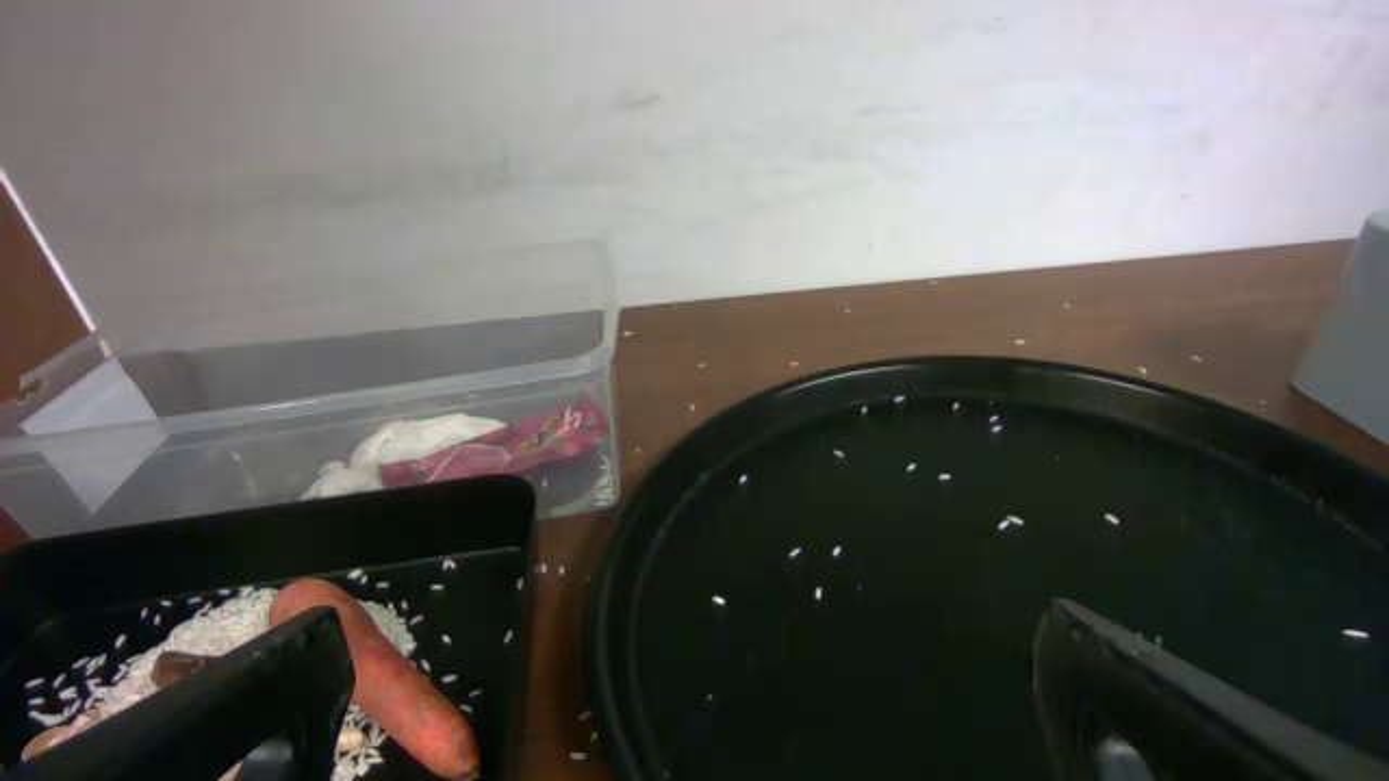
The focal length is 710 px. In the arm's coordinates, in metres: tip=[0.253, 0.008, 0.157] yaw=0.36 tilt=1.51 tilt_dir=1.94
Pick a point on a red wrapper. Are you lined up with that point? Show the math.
Red wrapper: at (552, 437)
Spot straight below the gripper: below the picture
Error right in the picture: about -0.082 m
Error up in the picture: about 0.227 m
Picture right, in the arm's axes = (cos(yaw), sin(yaw)) = (cos(0.36), sin(0.36)) = (0.936, 0.352)
Picture up, in the arm's axes = (-sin(yaw), cos(yaw)) = (-0.352, 0.936)
Move = error right * picture right + error up * picture up = -0.082 * (0.936, 0.352) + 0.227 * (-0.352, 0.936) = (-0.157, 0.184) m
Goal = tip + move = (0.253, 0.008) + (-0.157, 0.184) = (0.096, 0.192) m
Length of the move = sqrt((-0.157)^2 + 0.184^2) = 0.242 m
Lined up (within 0.02 m)? 0.242 >= 0.02, so no
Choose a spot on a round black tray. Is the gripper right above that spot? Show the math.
Round black tray: at (827, 584)
Spot straight below the gripper: below the picture
Error right in the picture: about 0.044 m
Error up in the picture: about 0.166 m
Picture right, in the arm's axes = (cos(yaw), sin(yaw)) = (cos(0.36), sin(0.36)) = (0.936, 0.352)
Picture up, in the arm's axes = (-sin(yaw), cos(yaw)) = (-0.352, 0.936)
Move = error right * picture right + error up * picture up = 0.044 * (0.936, 0.352) + 0.166 * (-0.352, 0.936) = (-0.017, 0.171) m
Goal = tip + move = (0.253, 0.008) + (-0.017, 0.171) = (0.236, 0.179) m
Length of the move = sqrt((-0.017)^2 + 0.171^2) = 0.172 m
Lined up (within 0.02 m)? 0.172 >= 0.02, so no
